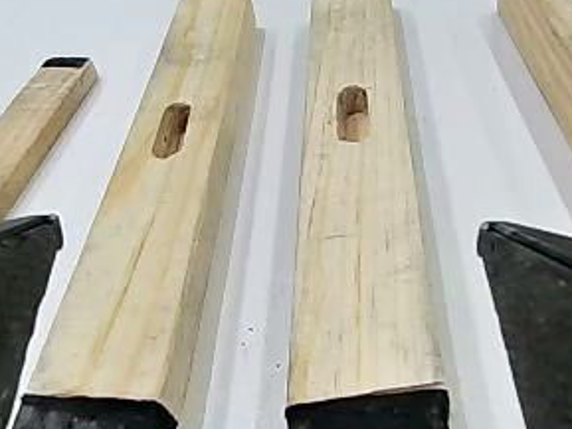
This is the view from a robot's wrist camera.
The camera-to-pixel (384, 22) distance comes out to 24 centimeters.
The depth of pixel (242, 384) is 16 centimeters.
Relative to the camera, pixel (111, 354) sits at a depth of 14 centimeters.
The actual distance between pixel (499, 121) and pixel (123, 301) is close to 15 centimeters.
